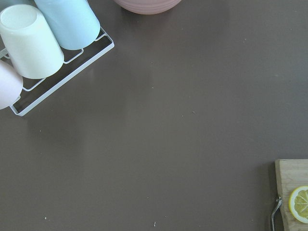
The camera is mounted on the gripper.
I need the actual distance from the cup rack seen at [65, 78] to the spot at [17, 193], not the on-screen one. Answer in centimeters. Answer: roughly 22.1 centimetres
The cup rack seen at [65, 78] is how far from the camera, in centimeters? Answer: roughly 42.2 centimetres
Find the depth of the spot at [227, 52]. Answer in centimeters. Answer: roughly 44.3 centimetres
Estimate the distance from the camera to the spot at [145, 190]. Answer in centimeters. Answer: roughly 39.1 centimetres
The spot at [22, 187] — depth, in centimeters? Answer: roughly 39.3 centimetres
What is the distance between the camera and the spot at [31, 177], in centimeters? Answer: roughly 39.7 centimetres
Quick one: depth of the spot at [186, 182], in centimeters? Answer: roughly 39.3 centimetres
